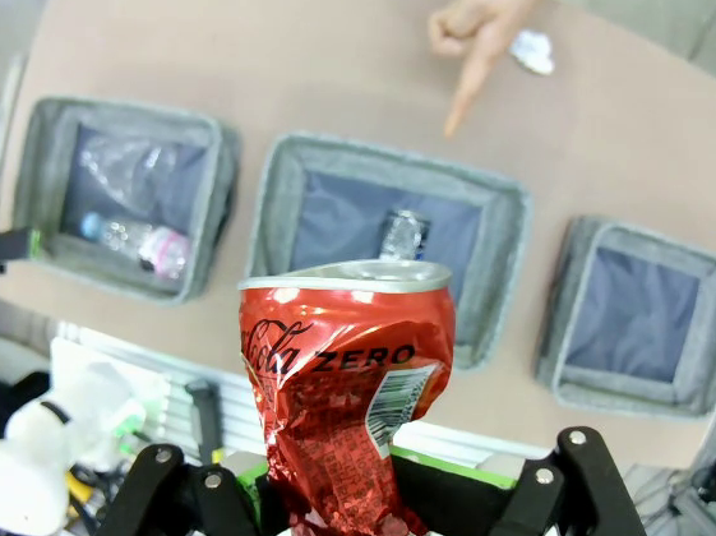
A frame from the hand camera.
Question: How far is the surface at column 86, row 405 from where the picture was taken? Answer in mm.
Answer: 629 millimeters.

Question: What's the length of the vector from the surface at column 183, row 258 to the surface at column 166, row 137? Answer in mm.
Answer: 167 millimeters.

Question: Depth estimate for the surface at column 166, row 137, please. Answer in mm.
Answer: 554 millimeters.

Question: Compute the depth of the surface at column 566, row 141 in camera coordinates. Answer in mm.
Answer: 542 millimeters.

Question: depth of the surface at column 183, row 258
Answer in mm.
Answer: 520 millimeters.

